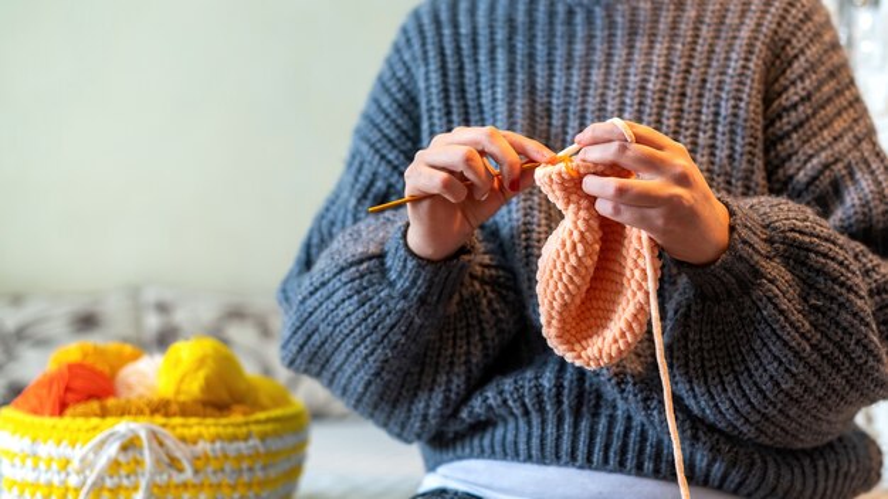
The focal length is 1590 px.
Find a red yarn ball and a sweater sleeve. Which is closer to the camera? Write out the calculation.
Red yarn ball: pixel (64, 389), depth ≈ 142.4 cm
Sweater sleeve: pixel (393, 291), depth ≈ 128.6 cm
Compare the depths: 128.6 < 142.4
Closer to the camera: sweater sleeve
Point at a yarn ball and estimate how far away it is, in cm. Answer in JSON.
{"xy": [152, 408], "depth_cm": 141.6}
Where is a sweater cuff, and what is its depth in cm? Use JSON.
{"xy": [732, 258], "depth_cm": 115.7}
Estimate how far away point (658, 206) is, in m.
1.094
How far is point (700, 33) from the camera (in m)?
1.373
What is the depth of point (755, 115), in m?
1.337
